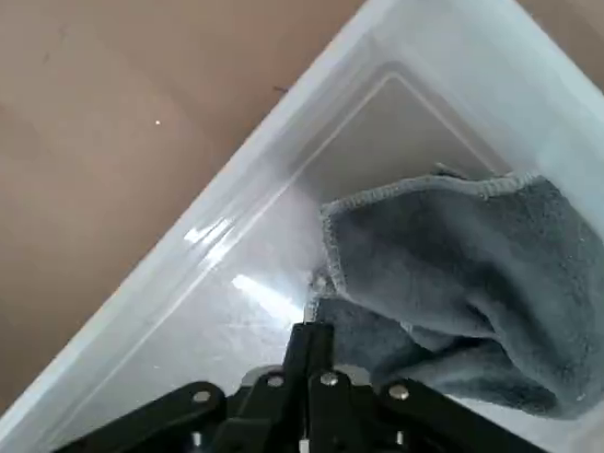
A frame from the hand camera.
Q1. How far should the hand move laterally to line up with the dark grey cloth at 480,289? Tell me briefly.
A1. Around 0.068 m to the right.

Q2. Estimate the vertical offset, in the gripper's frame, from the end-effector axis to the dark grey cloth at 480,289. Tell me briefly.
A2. 0.011 m up.

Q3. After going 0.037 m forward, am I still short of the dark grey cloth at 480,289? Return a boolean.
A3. False

